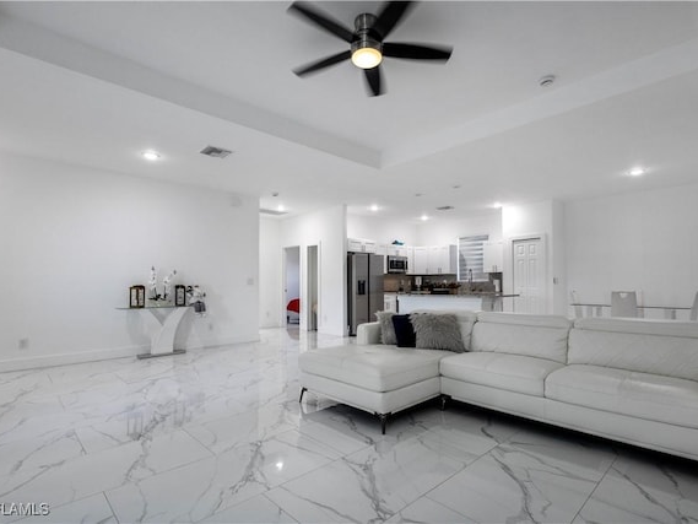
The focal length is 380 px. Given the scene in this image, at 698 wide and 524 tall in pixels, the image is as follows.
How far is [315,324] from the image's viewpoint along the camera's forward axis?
881cm

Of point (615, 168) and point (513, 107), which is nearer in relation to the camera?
point (513, 107)

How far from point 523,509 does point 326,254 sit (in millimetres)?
6521

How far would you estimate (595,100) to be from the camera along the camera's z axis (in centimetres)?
323

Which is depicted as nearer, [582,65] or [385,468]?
[385,468]

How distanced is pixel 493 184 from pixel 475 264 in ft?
11.0

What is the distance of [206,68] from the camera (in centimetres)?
316

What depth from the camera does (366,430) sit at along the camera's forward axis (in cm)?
290

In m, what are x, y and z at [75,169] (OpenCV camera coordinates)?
(-3.74, -1.26, 5.33)

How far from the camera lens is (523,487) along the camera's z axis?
2054 millimetres

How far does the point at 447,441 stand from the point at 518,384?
677 mm

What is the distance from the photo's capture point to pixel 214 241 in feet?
21.7

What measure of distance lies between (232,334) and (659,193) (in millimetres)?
7701

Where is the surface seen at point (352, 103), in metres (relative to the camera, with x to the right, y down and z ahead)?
(0.04, -1.54, 3.72)

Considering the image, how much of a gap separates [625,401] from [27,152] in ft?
21.5

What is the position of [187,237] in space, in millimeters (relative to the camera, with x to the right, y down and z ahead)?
(-2634, -399, 6308)

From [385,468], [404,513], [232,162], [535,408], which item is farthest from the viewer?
[232,162]

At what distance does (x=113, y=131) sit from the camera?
4.06m

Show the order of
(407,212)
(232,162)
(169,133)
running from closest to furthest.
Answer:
(169,133) → (232,162) → (407,212)

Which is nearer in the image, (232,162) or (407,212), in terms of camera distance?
(232,162)

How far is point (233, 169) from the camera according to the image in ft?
17.7

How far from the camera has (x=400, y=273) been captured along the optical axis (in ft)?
31.3

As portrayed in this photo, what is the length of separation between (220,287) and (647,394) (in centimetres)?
594
